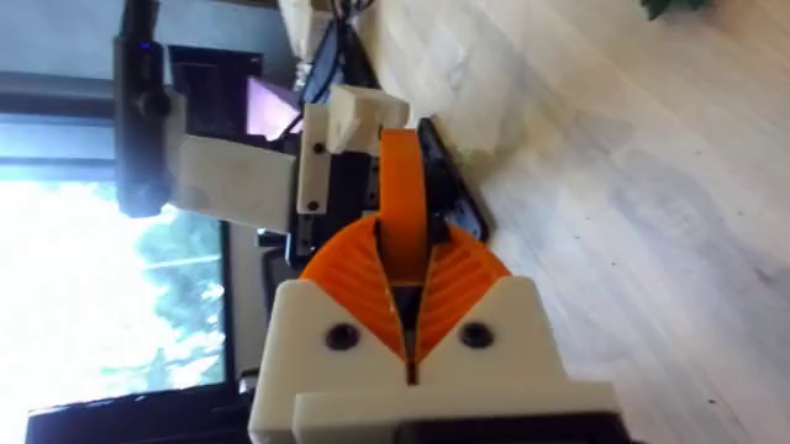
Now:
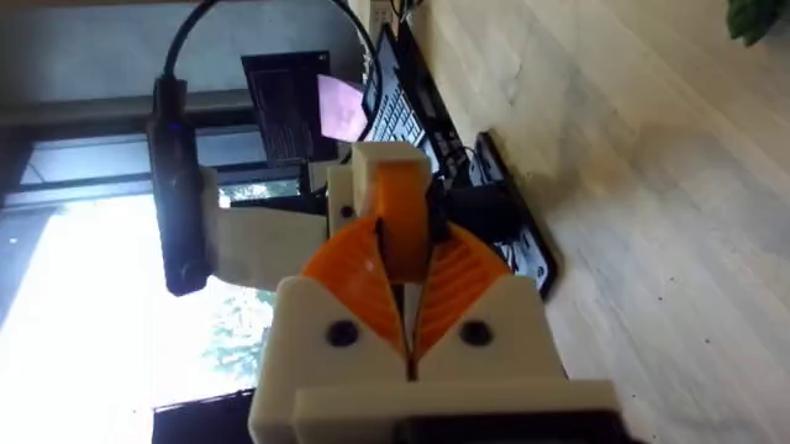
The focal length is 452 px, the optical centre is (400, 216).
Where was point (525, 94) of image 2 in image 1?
[469, 81]
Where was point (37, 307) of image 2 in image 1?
out of view
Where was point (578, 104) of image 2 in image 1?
[517, 85]
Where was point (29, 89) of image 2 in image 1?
out of view
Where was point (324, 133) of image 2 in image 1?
[247, 134]
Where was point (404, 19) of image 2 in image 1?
[348, 22]
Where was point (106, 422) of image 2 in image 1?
out of view
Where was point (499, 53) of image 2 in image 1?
[447, 46]
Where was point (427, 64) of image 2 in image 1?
[371, 61]
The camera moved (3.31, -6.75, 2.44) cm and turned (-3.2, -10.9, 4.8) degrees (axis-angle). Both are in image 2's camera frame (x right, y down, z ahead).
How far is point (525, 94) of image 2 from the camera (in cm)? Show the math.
In image 1: (469, 81)
Lens distortion: small
Without the rotation = (469, 81) rotated by (3.2, 10.9, -4.8) degrees = (549, 36)
Shift in y = 36 − 94 = -58 px
Pixels from centre = 36 − 216 = -180 px
Depth = (focal length × move down − pixels from centre × move ahead) / shift = (452 × (-6.75) − (-180) × 2.44) / (-58) = (-3051 − (-439.2)) / (-58) = -2611.8 / (-58) = 45.0 cm
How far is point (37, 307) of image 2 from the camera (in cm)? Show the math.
In image 1: out of view, so can't triangulate
Depth ≈ 293.7 cm
